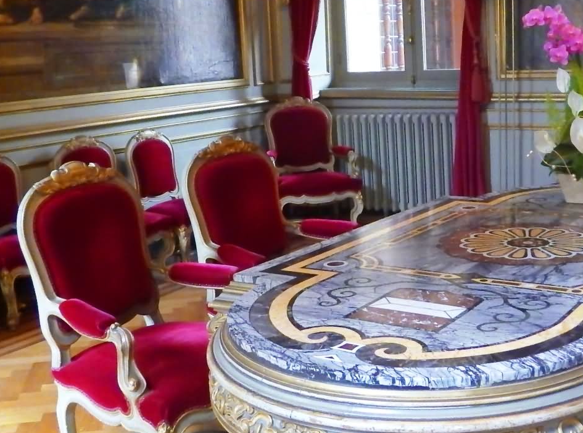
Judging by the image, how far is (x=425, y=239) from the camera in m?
2.72

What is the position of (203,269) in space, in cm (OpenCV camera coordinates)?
(-29, 17, 292)

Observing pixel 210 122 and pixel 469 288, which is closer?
pixel 469 288

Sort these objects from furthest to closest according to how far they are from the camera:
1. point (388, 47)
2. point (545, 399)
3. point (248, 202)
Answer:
point (388, 47) → point (248, 202) → point (545, 399)

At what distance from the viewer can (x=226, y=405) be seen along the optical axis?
187cm

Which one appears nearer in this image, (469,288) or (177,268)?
(469,288)

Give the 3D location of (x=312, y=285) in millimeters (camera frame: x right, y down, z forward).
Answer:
(56, 179, 2277)

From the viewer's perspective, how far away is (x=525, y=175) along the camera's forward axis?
19.9 ft

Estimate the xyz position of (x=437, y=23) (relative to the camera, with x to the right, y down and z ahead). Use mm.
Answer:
(1113, -1467, 6522)

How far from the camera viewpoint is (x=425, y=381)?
5.27ft

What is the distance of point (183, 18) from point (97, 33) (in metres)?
0.80

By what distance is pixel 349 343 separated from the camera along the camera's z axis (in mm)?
1805

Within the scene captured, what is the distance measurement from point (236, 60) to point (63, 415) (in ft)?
14.0

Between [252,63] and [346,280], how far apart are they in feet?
15.6

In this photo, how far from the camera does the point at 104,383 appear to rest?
8.87ft

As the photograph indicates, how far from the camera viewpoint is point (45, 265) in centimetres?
271

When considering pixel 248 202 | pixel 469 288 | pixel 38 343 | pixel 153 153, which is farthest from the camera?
pixel 153 153

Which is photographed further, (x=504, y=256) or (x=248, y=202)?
(x=248, y=202)

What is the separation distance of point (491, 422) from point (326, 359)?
0.34 meters

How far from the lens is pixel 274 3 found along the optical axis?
6893 millimetres

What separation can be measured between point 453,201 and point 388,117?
3.46 m

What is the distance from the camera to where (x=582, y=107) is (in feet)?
9.67

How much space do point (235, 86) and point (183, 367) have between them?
4.25 meters
